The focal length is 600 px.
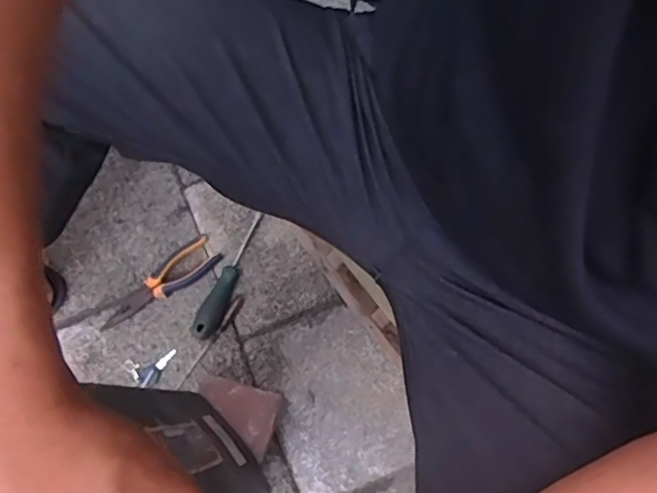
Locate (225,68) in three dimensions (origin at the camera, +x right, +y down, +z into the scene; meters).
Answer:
(-0.085, -0.146, 0.491)

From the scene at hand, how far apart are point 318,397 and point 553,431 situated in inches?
18.07

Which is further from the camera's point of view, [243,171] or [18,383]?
[243,171]

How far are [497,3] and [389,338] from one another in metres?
0.602

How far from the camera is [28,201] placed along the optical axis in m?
0.188

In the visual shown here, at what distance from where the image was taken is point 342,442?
81.6 cm

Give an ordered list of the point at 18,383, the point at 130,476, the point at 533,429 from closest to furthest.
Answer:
the point at 18,383 < the point at 130,476 < the point at 533,429

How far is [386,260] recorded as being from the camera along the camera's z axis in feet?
1.617

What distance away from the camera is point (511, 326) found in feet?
1.439

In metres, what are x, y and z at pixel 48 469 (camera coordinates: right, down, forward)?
(-0.081, 0.065, 0.174)

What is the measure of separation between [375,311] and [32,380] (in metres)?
0.667

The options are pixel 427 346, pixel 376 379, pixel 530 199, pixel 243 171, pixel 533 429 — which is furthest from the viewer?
pixel 376 379

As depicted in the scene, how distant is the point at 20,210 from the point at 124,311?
0.694 meters

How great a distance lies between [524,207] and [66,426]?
0.237 metres

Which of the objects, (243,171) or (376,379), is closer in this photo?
(243,171)

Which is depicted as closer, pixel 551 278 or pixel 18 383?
pixel 18 383

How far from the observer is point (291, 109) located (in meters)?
0.496

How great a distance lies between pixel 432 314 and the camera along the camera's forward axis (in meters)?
0.471

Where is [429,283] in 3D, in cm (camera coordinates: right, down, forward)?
(7.9, 2.9, 47.0)

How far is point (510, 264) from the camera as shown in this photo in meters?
0.359

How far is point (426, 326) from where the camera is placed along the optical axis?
0.474 m

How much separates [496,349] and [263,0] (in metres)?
0.344

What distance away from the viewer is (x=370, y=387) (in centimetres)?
83.8
